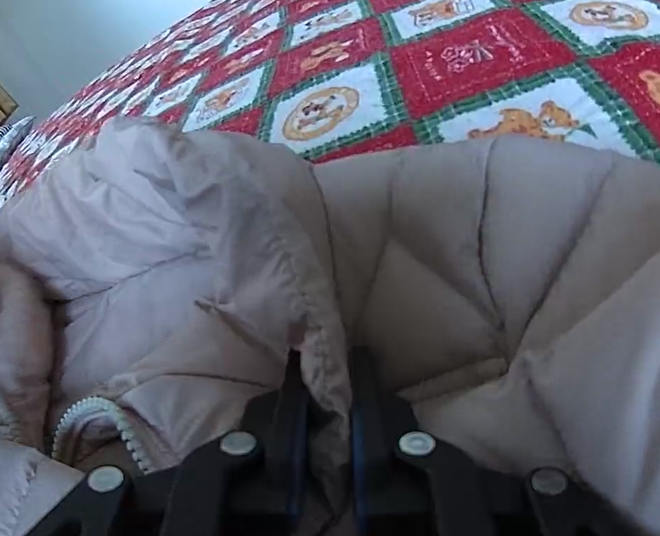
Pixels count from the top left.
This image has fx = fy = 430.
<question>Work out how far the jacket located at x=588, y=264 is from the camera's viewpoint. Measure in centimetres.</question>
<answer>Around 9.4 centimetres</answer>
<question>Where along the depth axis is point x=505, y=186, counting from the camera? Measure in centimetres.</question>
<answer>Around 11.5 centimetres</answer>
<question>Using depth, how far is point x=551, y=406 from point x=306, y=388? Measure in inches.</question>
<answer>Around 2.3 inches</answer>
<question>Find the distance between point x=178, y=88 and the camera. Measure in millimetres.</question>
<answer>Around 443 millimetres</answer>
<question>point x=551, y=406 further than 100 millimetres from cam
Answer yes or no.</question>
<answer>No</answer>
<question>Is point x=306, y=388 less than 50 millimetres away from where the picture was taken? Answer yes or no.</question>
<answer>No</answer>
